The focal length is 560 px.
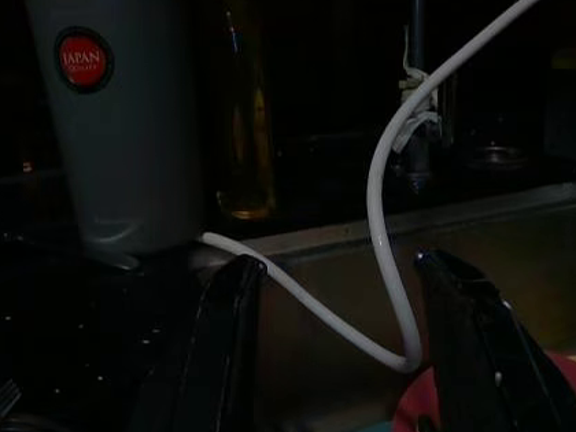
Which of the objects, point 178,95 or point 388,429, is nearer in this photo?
point 178,95

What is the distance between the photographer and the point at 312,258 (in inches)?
20.18

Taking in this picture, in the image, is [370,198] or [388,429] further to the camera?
[388,429]

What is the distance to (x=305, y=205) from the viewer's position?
22.11 inches

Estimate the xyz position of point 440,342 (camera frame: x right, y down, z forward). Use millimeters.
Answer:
(27, 22, 99)

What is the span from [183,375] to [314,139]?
21.27 inches

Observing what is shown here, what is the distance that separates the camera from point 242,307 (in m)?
0.091

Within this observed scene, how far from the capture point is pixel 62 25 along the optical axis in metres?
0.398

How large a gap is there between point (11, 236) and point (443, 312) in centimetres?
49.3

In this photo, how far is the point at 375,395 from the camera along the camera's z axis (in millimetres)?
565

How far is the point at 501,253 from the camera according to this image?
0.569m

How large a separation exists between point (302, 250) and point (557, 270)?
0.287m

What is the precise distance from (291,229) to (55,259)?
0.671 feet

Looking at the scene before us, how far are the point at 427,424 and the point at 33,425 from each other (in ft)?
1.257

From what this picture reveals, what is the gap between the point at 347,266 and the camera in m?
0.524

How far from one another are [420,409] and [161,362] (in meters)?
0.518

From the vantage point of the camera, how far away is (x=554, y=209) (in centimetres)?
57.6

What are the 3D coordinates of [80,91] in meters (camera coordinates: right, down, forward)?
(-0.152, -0.092, 0.412)

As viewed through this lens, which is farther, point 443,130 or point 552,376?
point 443,130

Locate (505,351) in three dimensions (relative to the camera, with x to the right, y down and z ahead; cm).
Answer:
(3.0, 1.9, 7.7)

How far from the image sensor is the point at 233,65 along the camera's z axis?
48.6 centimetres

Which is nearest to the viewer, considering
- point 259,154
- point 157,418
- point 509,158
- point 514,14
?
point 157,418

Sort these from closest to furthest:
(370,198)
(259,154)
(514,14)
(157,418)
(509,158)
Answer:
1. (157,418)
2. (370,198)
3. (514,14)
4. (259,154)
5. (509,158)
